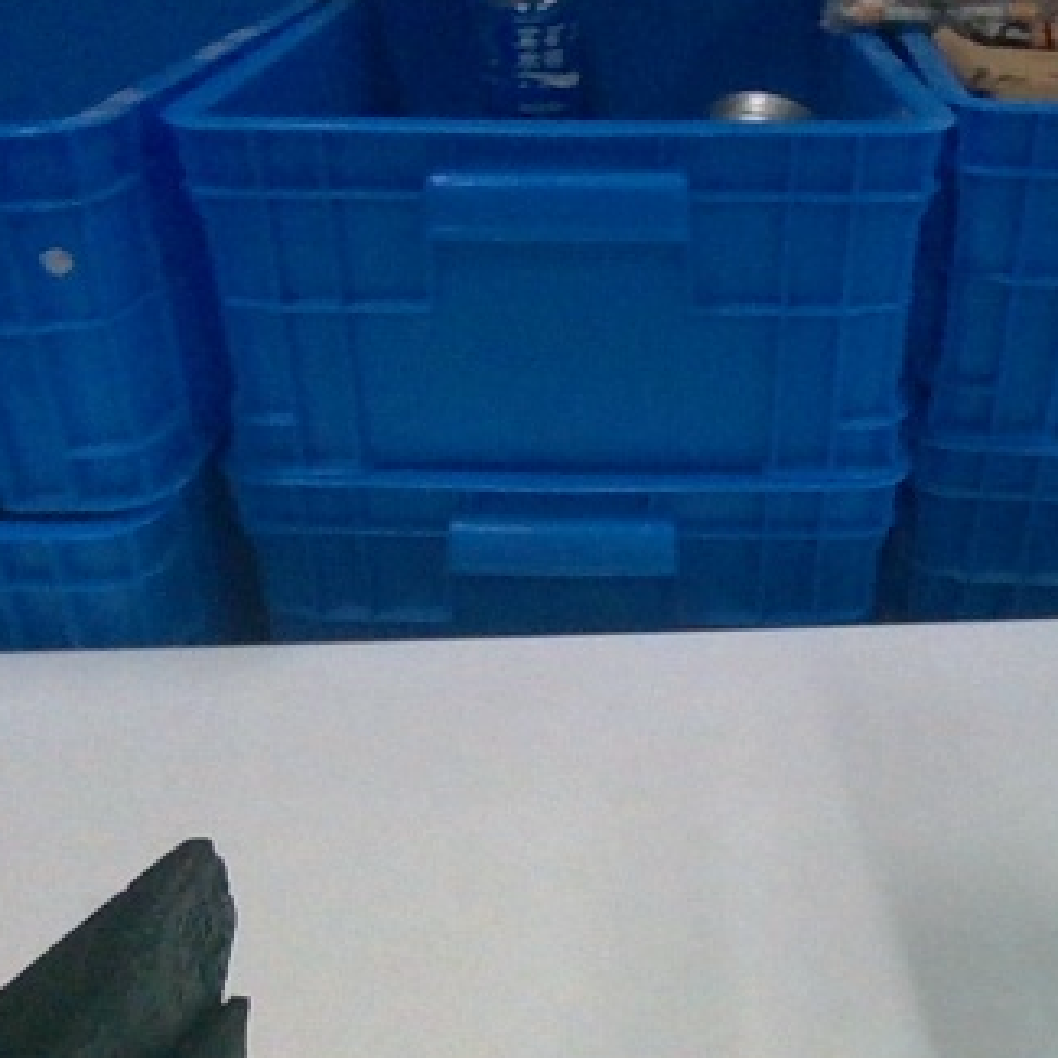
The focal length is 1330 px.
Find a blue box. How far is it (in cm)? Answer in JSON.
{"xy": [392, 551], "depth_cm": 61.7}
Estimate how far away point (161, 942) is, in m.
0.088
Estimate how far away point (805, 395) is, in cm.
58.4
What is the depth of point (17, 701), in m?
0.539
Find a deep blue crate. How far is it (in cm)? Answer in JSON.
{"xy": [646, 284], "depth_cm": 55.2}
